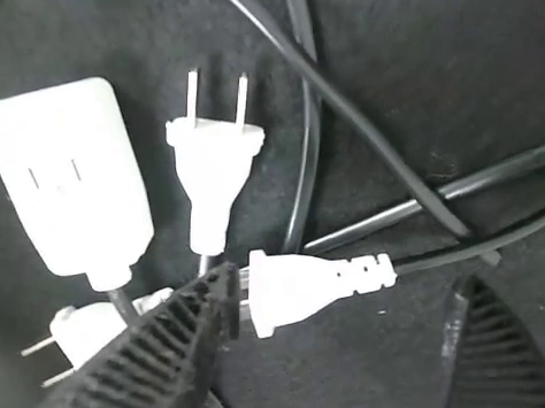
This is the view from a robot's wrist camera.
The Euclidean distance from the white plug seen at [305, 283] to the point at [141, 95] measures 66 millimetres.
A straight line from the outlet socket seen at [63, 190] to the point at [380, 226] would be 85 millimetres long.
From where the picture was taken, the point at [427, 67] is about 130 millimetres away.
Straight-line distance, the point at [368, 139] to the point at [491, 135]: 31 millimetres.
The estimated depth of the white plug seen at [305, 283] from the camera is 132 millimetres.
